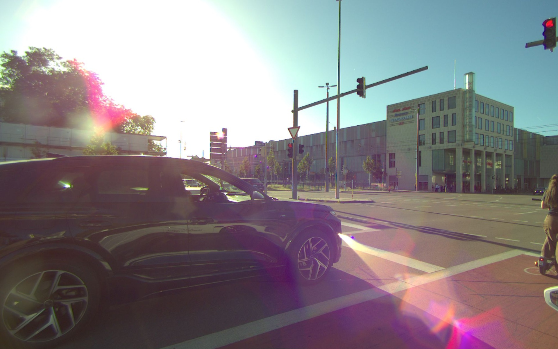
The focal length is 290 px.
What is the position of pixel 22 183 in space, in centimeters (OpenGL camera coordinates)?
(-231, -6, -255)

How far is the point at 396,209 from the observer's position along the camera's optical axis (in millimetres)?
13195

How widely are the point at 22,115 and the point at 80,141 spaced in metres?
11.9

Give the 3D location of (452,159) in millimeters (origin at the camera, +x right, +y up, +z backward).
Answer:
(38893, 3666, -64991)

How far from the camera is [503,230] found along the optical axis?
8212 millimetres

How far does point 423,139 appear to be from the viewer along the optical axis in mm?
65925

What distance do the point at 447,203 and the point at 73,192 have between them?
19.0m

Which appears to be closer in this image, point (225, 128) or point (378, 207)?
point (378, 207)

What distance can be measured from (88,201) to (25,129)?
48.2 metres

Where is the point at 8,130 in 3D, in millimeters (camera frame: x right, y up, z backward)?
(-35278, 5776, -37066)

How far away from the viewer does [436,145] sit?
63.6 metres

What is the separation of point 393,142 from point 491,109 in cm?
2329

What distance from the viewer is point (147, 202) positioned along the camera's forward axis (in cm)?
293

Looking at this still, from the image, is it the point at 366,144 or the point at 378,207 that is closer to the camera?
the point at 378,207

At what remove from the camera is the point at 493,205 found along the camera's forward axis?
53.5 ft

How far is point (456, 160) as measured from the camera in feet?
198

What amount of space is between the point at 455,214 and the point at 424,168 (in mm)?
59799

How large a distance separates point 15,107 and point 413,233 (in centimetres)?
6432

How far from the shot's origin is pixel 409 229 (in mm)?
8057

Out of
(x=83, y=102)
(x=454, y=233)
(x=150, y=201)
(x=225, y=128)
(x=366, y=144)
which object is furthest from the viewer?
(x=366, y=144)

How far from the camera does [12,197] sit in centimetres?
242

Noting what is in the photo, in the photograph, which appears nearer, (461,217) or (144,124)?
(461,217)

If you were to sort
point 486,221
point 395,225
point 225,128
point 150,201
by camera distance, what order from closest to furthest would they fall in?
1. point 150,201
2. point 395,225
3. point 486,221
4. point 225,128
